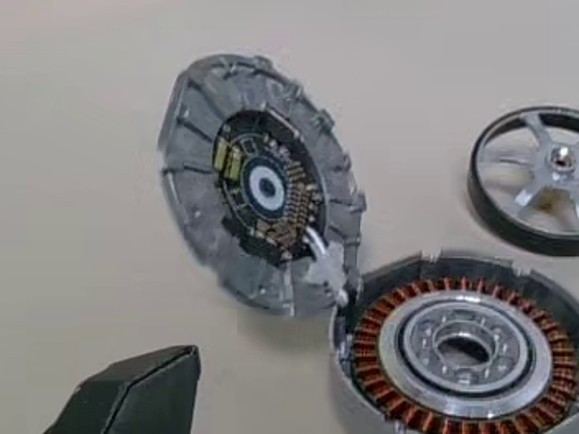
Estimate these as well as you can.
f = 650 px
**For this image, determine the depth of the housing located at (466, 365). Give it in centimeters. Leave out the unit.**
19

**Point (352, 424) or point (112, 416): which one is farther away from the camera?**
point (352, 424)

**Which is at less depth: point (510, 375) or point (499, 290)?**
point (510, 375)

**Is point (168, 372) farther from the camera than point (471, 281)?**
no

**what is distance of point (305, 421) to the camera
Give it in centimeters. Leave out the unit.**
20

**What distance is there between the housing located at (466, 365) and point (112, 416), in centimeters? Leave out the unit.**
14

